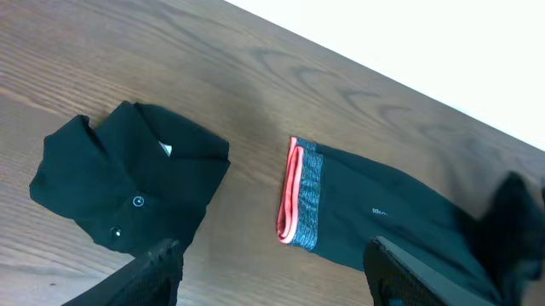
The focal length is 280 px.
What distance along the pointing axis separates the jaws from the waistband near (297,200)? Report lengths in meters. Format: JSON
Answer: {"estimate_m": 0.277}
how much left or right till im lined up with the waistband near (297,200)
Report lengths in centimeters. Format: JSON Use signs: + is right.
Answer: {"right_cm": 3.5}
